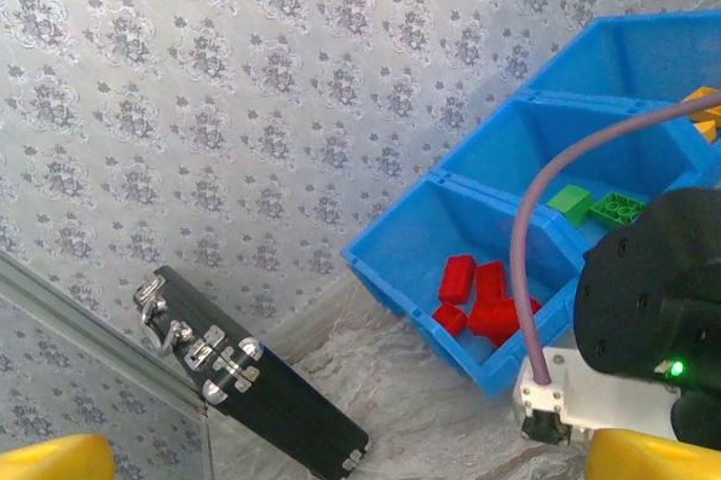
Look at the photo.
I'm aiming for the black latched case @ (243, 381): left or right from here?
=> left
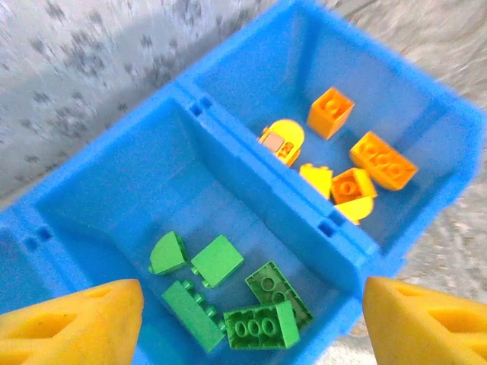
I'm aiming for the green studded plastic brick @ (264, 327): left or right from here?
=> right
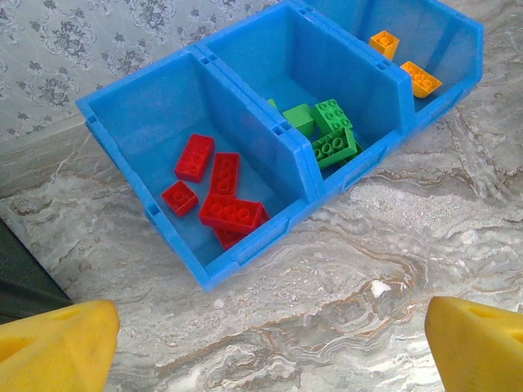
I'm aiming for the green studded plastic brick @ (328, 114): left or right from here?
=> right
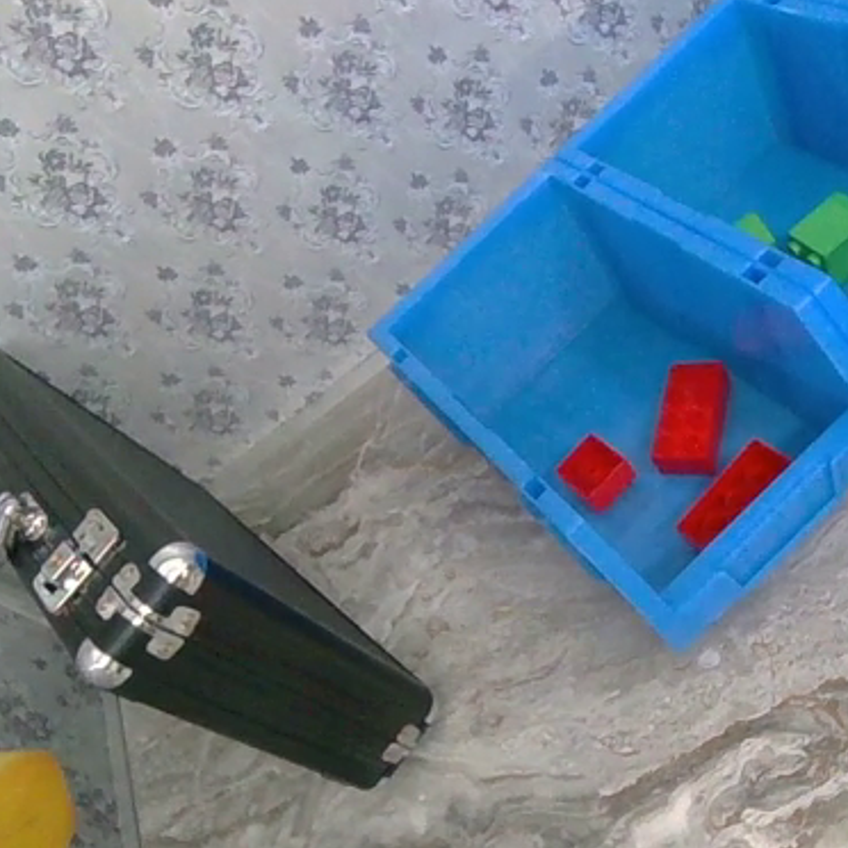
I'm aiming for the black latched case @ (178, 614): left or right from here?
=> left
